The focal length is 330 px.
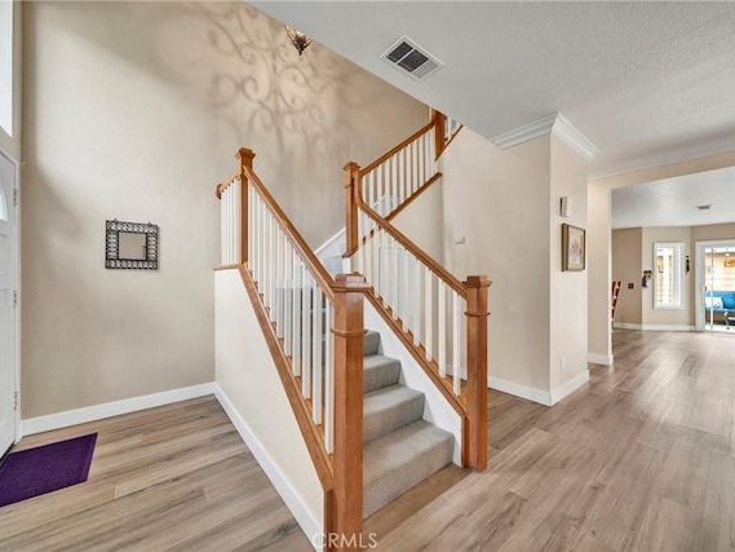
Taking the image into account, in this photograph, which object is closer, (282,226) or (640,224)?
(282,226)

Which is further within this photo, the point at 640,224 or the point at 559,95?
the point at 640,224

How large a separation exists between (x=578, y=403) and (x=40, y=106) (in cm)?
535

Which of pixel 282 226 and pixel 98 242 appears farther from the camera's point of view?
pixel 98 242

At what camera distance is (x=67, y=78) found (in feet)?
9.04

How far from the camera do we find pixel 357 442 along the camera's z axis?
145cm

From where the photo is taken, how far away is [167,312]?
3173 millimetres

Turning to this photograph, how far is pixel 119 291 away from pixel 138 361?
0.66m

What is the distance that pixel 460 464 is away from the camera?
2132 millimetres

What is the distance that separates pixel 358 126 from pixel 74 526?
4780mm

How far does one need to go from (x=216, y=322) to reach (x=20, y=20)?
2.83 metres

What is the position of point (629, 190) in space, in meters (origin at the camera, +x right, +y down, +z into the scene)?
(3.80, -1.24, 4.75)

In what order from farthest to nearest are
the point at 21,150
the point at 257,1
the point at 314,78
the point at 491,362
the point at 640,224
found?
the point at 640,224 → the point at 314,78 → the point at 491,362 → the point at 21,150 → the point at 257,1

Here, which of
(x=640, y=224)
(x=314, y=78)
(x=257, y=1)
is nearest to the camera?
(x=257, y=1)

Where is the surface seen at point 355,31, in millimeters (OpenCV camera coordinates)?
(-68, -1408, 1892)

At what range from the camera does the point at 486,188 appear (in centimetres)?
358

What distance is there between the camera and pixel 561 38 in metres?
1.97

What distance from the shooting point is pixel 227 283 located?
2.98 meters

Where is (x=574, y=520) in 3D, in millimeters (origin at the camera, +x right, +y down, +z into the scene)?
(1059, 1252, 1680)

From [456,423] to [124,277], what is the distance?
10.0 ft

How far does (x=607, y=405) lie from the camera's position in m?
3.11

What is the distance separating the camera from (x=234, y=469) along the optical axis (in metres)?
2.12

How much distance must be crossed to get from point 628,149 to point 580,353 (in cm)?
237
